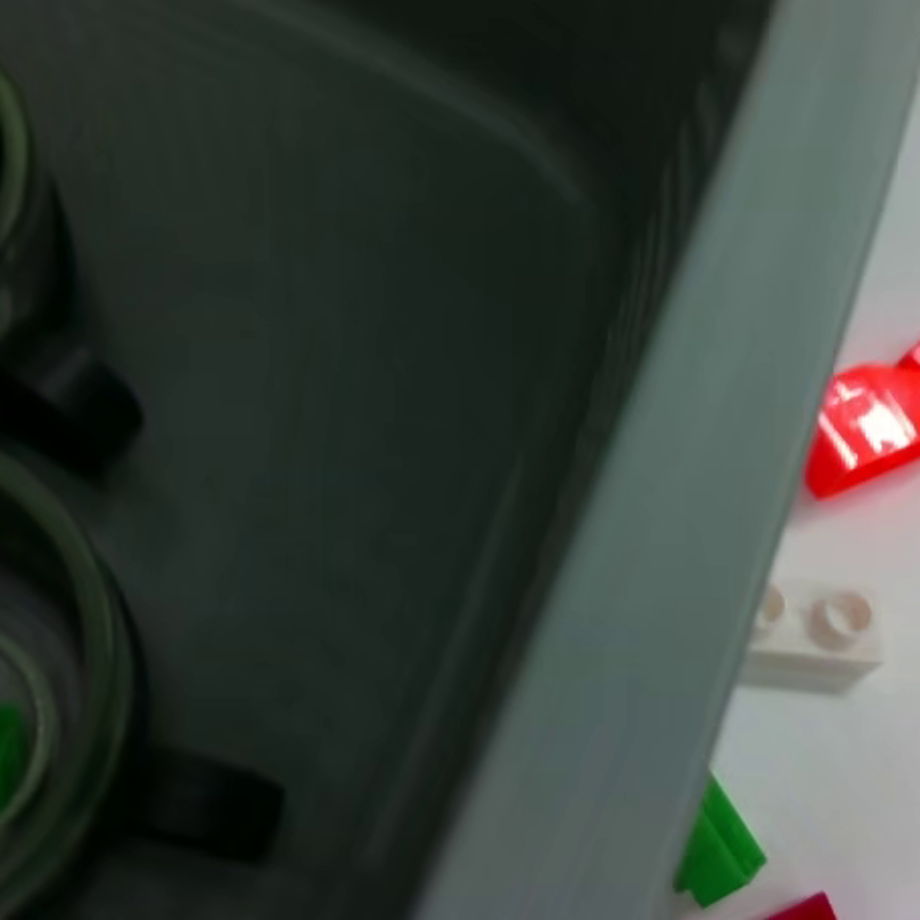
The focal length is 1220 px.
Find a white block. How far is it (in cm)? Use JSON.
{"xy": [818, 633], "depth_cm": 22.3}
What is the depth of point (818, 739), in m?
0.225
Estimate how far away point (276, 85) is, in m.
0.266
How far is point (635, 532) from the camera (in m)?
0.069
